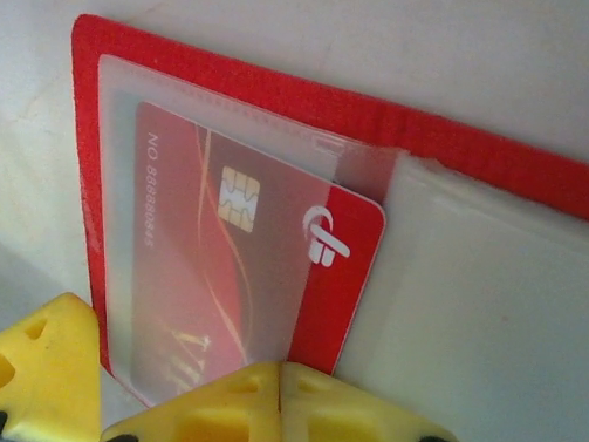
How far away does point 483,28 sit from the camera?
62mm

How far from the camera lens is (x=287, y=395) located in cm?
7.6

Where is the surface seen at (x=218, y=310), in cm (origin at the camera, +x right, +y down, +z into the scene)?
(-1.8, 2.1, 10.6)

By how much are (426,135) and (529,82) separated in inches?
0.58

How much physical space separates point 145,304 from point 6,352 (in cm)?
3.4

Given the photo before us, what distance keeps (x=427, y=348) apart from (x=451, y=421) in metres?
0.015

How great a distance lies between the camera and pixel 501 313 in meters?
0.072

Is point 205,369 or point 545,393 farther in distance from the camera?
point 205,369

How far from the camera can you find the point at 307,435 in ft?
0.216

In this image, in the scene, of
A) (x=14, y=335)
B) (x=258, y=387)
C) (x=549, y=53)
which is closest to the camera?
(x=549, y=53)

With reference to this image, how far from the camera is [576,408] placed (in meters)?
0.071

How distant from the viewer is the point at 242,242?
0.094 metres

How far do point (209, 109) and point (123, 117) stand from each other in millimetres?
25

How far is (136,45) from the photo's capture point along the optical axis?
3.62 inches

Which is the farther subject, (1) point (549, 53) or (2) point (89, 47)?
(2) point (89, 47)

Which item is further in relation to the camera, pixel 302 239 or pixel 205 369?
pixel 205 369

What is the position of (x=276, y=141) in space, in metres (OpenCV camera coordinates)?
(-0.003, -0.014, 0.082)

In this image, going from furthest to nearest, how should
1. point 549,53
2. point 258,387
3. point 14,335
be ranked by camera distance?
point 14,335 → point 258,387 → point 549,53

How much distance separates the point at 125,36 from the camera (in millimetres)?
93

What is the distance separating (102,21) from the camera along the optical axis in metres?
0.095

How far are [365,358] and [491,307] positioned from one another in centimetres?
2.7

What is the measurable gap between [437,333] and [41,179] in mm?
117

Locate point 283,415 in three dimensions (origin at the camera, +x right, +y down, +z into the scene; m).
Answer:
(-0.002, 0.030, 0.070)
